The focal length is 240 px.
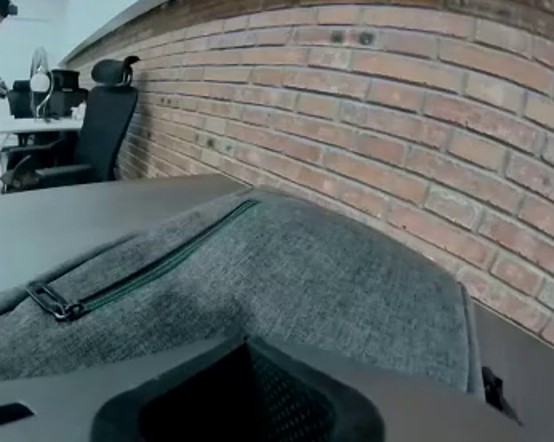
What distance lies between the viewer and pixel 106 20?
38.77 inches

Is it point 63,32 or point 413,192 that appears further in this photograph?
point 63,32

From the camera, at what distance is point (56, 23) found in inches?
75.06

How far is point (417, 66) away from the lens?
0.418 metres

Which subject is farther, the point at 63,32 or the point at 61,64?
the point at 61,64

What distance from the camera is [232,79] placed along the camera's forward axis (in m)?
0.698

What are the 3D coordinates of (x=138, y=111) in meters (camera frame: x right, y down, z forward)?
(-0.733, -0.597, 1.104)

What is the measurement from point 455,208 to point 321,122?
352 millimetres

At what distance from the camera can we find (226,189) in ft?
2.121

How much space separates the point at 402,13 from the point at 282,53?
0.316 metres

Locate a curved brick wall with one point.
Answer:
(484, 125)

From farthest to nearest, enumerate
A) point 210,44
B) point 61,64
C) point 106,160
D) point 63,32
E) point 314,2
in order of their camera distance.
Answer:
point 61,64 > point 63,32 > point 106,160 > point 210,44 > point 314,2

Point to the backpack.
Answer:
(338, 271)

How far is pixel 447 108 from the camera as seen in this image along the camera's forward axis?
1.328 feet

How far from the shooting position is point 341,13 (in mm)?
470

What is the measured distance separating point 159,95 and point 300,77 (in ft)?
2.468

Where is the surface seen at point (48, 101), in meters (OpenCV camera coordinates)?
(-1.569, -0.848, 1.149)

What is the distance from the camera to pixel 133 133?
117.7cm

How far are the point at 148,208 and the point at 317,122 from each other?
0.438m
